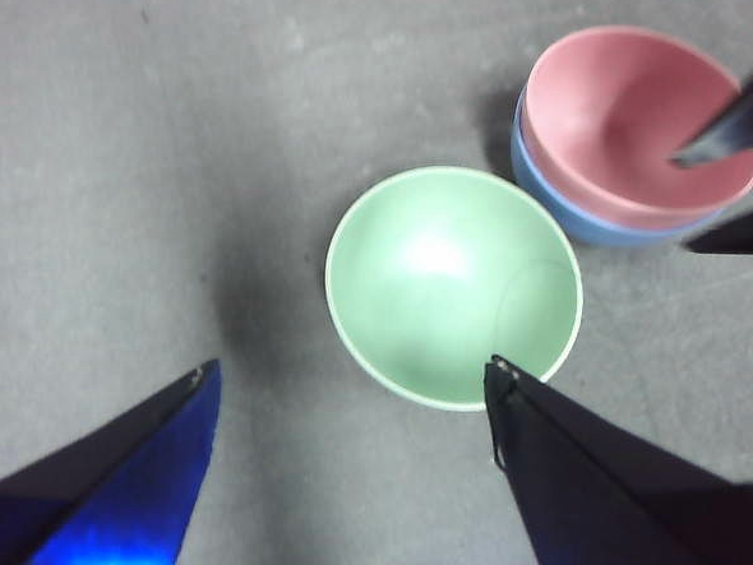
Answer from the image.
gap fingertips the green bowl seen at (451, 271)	28.9 cm
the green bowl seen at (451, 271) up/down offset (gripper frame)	down 8.0 cm
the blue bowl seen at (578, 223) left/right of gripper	right
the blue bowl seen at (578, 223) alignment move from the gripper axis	right 14.4 cm and down 3.7 cm
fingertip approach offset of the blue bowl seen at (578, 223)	24.3 cm
